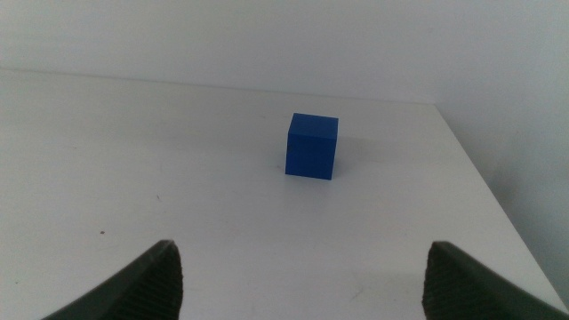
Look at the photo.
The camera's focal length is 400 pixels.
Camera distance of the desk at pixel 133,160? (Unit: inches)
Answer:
Roughly 17.4 in.
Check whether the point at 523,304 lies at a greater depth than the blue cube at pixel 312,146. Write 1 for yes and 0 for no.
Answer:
0
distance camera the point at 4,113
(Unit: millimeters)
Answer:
About 516 mm from the camera.
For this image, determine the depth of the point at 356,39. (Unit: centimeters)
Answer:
Roughly 60.6 cm from the viewpoint.
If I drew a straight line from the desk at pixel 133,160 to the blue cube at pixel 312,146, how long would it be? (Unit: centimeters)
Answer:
19.7 cm
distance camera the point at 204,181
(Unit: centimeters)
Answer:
41.8 cm.
